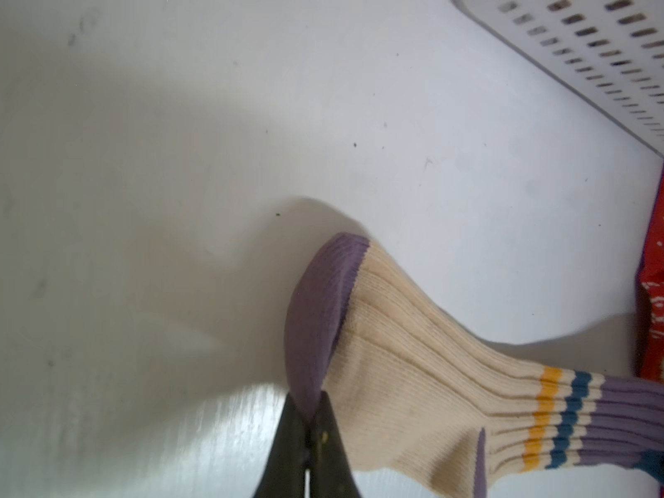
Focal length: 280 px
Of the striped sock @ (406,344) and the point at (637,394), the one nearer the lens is the striped sock @ (406,344).
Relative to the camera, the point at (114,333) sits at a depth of 0.08 m.
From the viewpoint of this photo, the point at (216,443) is 0.10 m away.
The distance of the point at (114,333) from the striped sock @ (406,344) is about 0.11 m.
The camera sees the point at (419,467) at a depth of 0.14 m.
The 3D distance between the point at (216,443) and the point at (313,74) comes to 0.13 m.
